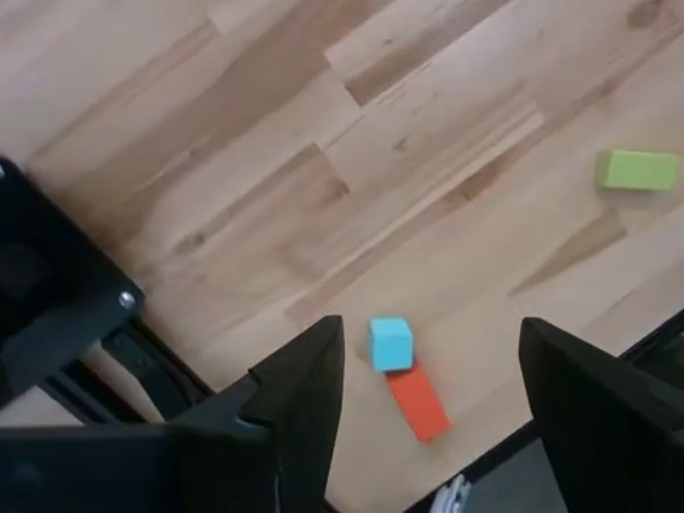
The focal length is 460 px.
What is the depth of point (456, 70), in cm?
33.2
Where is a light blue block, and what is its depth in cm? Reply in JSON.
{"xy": [391, 342], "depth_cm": 35.0}
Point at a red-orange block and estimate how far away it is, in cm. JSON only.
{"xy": [409, 385], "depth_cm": 36.5}
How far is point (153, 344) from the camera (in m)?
0.334
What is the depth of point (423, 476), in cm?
43.0
